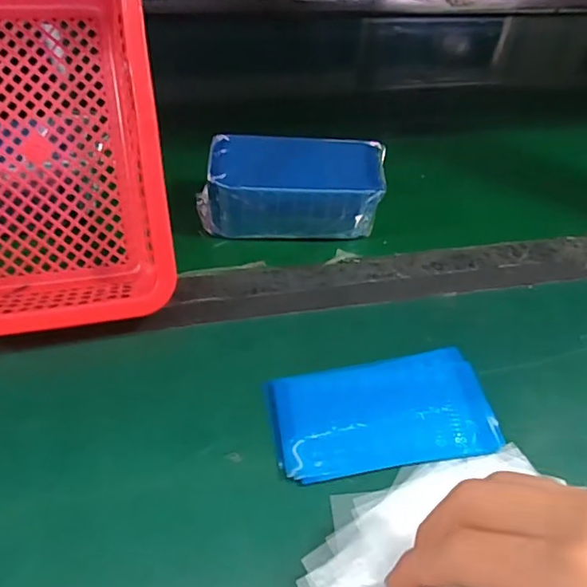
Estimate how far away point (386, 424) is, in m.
0.306
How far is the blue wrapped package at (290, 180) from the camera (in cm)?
40.1
